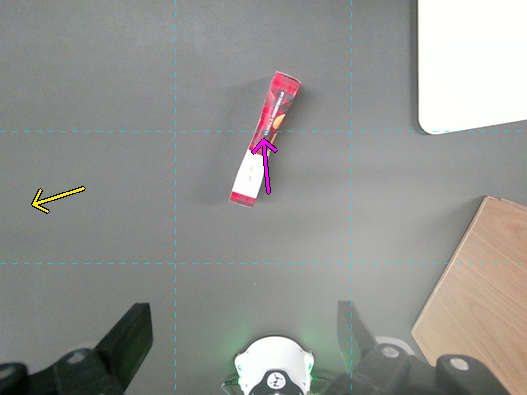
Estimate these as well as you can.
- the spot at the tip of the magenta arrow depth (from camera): 54.1 cm
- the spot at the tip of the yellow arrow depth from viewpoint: 61.3 cm
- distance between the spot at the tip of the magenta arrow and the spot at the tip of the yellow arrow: 46.5 cm
